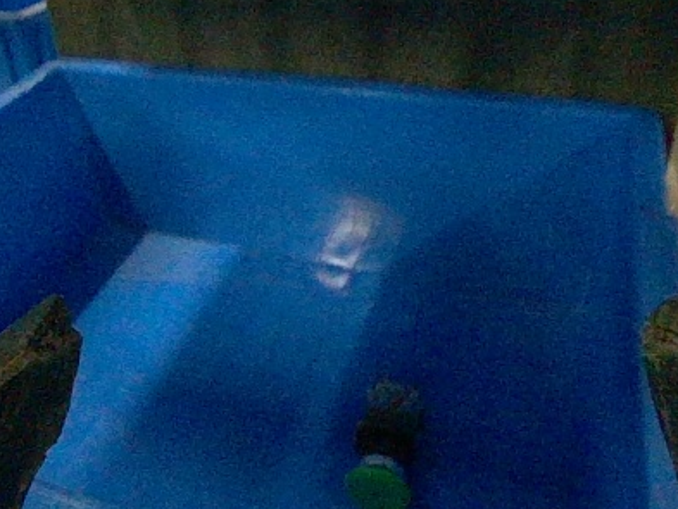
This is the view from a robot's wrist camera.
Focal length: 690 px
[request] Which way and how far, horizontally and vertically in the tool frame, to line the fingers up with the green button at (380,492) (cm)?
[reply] right: 3.5 / down: 28.3
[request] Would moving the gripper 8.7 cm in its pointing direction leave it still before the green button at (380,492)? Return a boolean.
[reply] true
